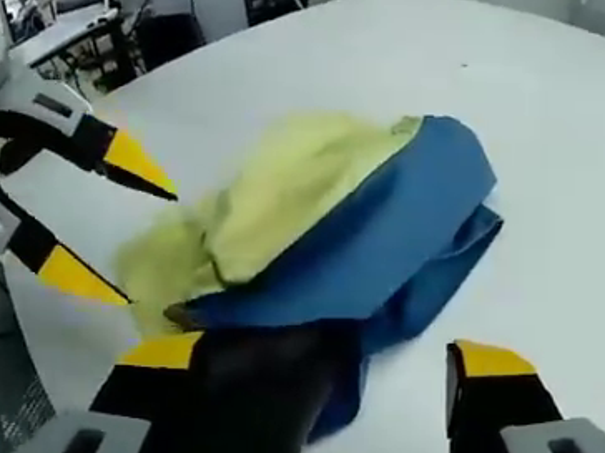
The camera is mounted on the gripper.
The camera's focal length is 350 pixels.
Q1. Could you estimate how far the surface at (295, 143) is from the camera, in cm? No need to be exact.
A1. approx. 22 centimeters

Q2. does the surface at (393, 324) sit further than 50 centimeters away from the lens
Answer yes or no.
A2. no

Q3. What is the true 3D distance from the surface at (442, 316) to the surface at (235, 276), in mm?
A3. approx. 120 millimeters

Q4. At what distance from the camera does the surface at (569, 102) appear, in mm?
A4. approx. 341 millimeters

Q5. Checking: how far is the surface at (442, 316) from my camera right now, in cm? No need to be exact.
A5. approx. 19 centimeters

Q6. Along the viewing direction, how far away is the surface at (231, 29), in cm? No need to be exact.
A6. approx. 203 centimeters

